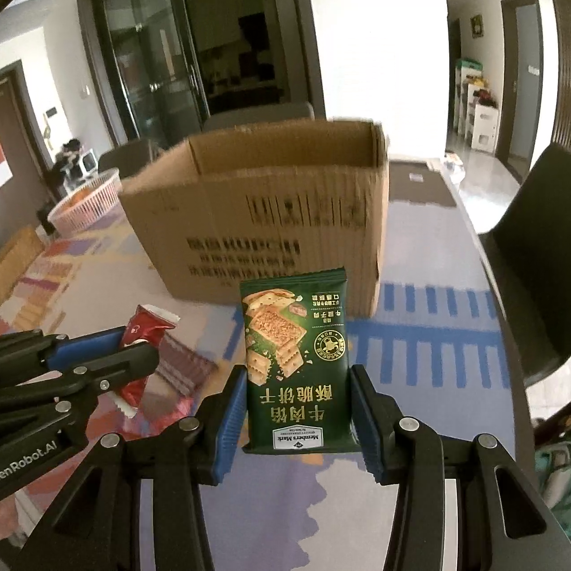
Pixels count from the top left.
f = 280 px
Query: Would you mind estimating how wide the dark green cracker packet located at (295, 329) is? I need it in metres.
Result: 0.042m.
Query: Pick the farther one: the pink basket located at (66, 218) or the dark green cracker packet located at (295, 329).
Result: The pink basket.
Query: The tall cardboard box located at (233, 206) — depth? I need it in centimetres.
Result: 18.6cm.
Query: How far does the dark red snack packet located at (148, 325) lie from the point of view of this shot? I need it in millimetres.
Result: 139mm.
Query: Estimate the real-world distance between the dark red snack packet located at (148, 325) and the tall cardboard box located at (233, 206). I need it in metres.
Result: 0.101m.
